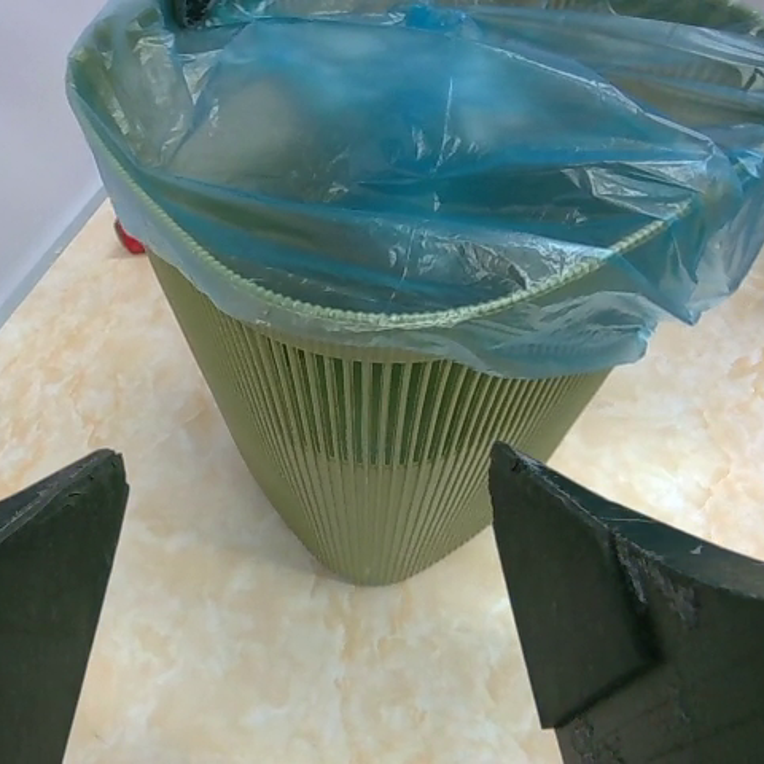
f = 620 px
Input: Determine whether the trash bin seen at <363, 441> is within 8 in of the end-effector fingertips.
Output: Yep
